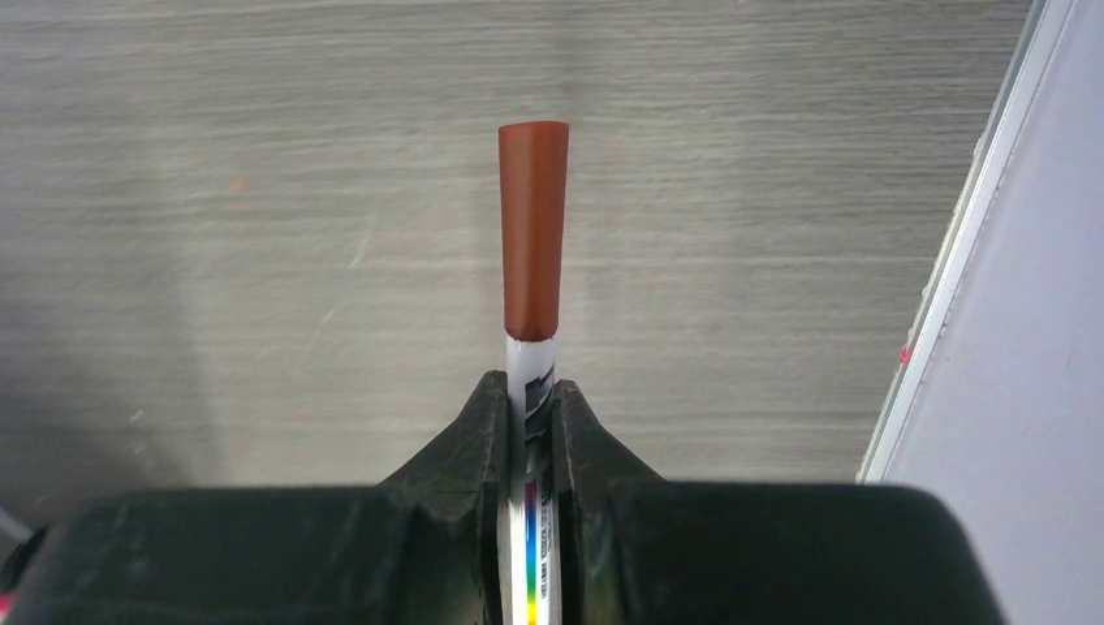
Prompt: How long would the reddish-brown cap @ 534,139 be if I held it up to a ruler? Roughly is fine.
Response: 0.04 meters

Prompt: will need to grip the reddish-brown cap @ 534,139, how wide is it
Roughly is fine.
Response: 0.01 meters

